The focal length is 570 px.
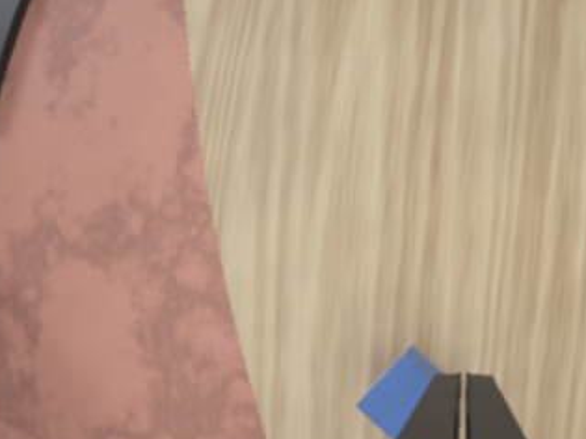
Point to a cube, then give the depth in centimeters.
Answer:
(397,391), 20.7 centimeters

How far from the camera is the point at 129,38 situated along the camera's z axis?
28.8 cm

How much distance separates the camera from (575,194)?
0.22 meters

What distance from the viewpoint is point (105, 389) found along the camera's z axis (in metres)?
0.28

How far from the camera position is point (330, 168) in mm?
250

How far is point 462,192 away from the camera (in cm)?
23.2

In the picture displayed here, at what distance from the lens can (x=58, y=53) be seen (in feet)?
0.99

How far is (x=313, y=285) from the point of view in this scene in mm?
248

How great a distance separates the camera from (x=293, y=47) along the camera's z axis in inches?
10.21
